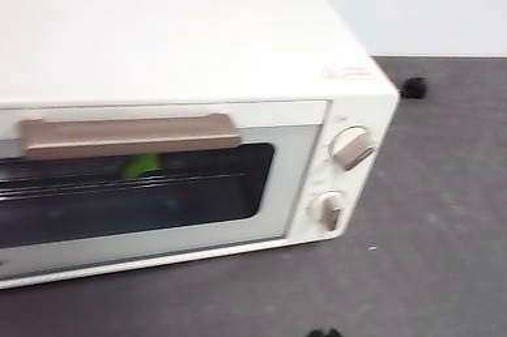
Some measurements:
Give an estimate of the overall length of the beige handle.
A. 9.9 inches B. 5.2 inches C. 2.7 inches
B

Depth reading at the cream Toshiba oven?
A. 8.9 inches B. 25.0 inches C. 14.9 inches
C

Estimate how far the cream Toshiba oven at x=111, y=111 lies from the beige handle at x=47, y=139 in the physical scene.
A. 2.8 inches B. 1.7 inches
B

